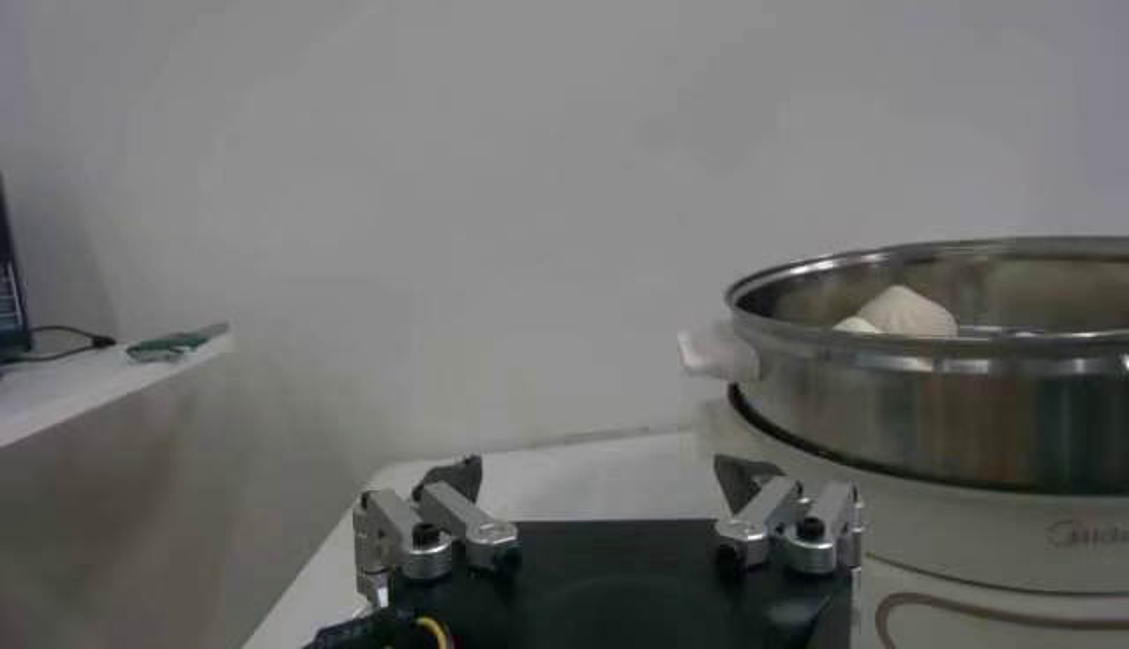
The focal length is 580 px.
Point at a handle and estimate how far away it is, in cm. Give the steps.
Position in the image: (718, 357)
Edges: (680, 351), (755, 351)
Apparent span = 755 - 680 = 75 px
Real span ~ 4.9 cm
Depth = focal length * real span / apparent span = 580 * 4.9 / 75 = 37.9 cm
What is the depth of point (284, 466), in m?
0.780
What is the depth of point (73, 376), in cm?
51.4
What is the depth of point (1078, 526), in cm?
25.4
